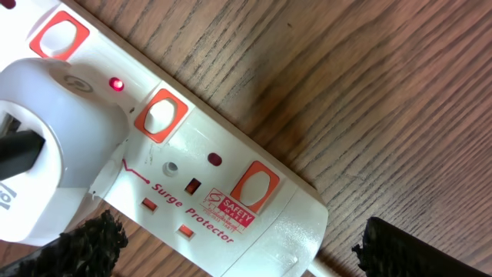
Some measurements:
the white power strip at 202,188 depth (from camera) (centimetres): 12
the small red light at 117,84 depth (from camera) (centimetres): 11
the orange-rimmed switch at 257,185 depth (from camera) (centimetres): 12
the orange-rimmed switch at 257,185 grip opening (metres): 0.02
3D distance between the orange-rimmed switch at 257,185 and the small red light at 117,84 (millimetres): 78
